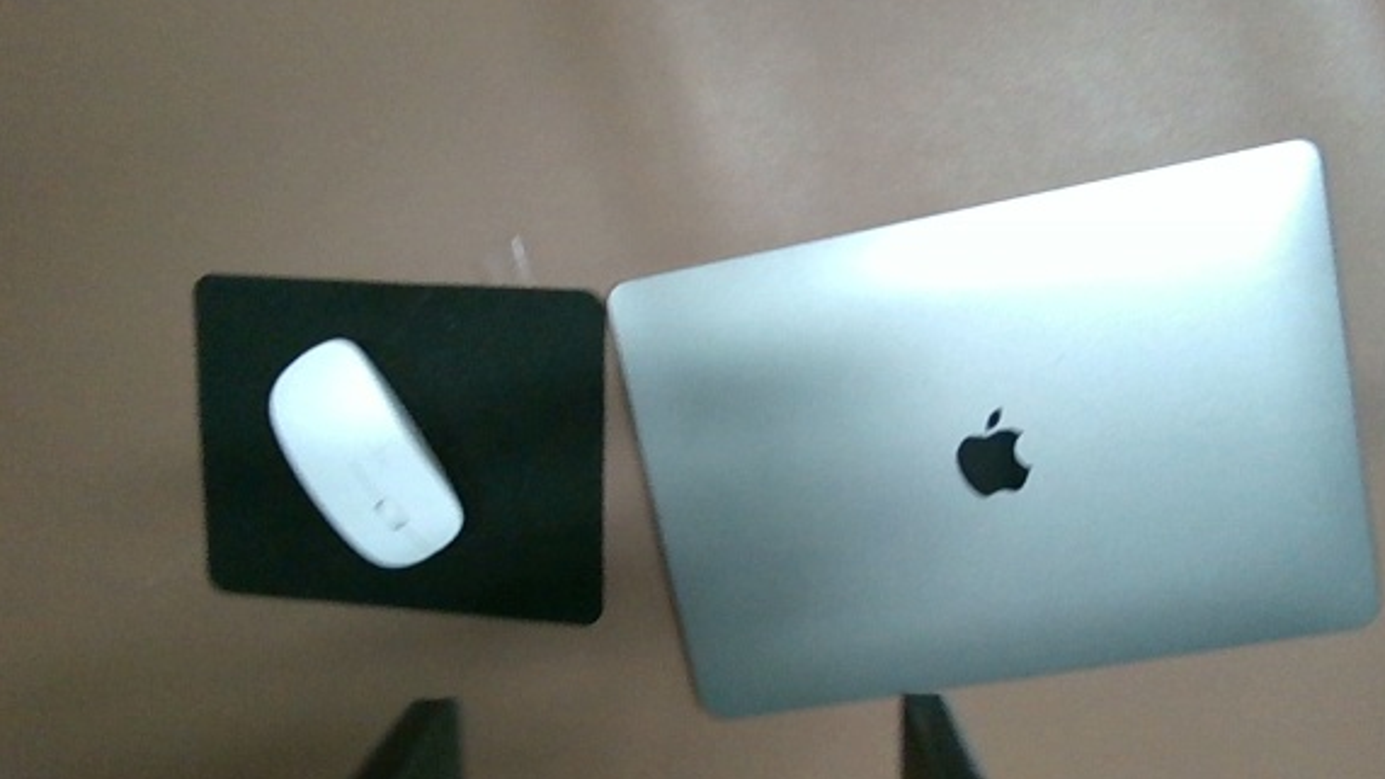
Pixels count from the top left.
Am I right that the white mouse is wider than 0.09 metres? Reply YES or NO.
NO
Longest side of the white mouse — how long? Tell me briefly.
Somewhere around 0.110 metres.
